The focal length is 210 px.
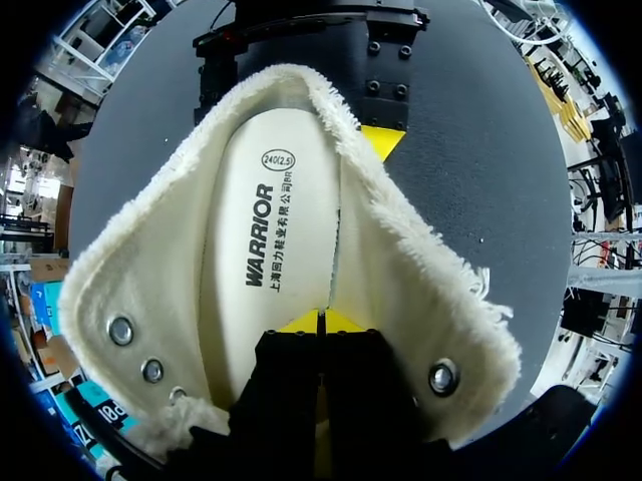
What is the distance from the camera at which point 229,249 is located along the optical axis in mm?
102

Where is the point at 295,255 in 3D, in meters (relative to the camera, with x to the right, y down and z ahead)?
(-0.014, 0.010, 0.105)

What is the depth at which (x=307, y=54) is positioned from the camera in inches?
4.85

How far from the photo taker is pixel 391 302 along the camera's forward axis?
7.6 centimetres

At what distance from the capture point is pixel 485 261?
0.367 ft

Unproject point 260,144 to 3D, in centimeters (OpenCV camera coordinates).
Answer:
(-3.3, -4.8, 10.2)

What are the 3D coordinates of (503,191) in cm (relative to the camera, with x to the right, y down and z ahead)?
(13.2, -3.2, 11.2)

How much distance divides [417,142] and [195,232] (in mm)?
136

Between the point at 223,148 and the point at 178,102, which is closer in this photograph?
the point at 223,148

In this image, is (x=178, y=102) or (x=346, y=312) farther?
(x=178, y=102)

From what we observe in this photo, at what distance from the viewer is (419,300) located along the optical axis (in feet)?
0.199

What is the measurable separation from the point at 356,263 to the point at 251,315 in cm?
6.0

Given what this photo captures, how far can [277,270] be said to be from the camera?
0.104 meters

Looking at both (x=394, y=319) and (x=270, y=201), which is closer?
(x=394, y=319)

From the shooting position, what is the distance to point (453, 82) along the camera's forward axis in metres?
0.115

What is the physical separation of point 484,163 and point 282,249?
0.485 ft

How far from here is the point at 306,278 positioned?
105 millimetres

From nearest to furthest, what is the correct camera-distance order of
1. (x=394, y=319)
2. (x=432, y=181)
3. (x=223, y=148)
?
1. (x=394, y=319)
2. (x=223, y=148)
3. (x=432, y=181)

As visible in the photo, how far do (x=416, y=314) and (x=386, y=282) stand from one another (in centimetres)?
2.0

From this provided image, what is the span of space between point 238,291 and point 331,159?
82 millimetres

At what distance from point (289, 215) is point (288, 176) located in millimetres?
20

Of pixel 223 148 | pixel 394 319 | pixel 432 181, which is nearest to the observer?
pixel 394 319

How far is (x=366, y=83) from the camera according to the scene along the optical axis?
77mm
